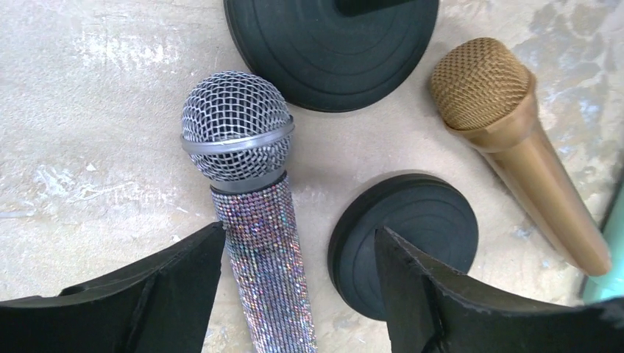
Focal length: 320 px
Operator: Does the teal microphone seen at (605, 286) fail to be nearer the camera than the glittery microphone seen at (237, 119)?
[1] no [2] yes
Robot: [2] yes
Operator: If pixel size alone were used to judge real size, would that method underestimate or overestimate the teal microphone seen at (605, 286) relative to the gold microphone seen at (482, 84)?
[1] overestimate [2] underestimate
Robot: [2] underestimate
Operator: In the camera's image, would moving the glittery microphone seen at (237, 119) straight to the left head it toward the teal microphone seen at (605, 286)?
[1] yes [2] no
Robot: [2] no
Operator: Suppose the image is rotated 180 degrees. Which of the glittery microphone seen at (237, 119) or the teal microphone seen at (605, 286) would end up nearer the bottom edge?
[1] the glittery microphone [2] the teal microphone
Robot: [1] the glittery microphone
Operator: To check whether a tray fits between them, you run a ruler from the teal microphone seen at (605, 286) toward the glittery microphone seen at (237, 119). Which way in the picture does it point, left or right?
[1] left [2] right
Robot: [1] left
